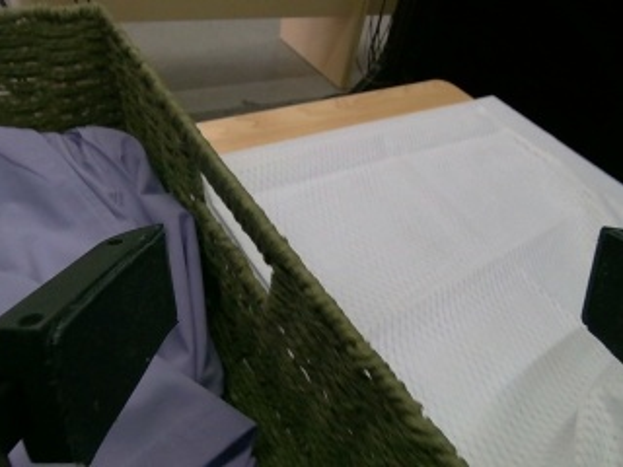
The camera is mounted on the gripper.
Between the point at (312, 341) and the point at (0, 41), the one more in the foreground is the point at (312, 341).
From the viewpoint of this photo, the point at (329, 28) is 179.6 cm away.
The offset in depth of the point at (211, 113) relative to the point at (577, 218) is 115.6 cm.
Measured from the camera, the point at (259, 288) is 20.3 cm away.
A string stretched from the point at (312, 341) to the point at (211, 113) would measure 152.2 cm.
The point at (191, 152) has a depth from the camera of 21.1 cm.
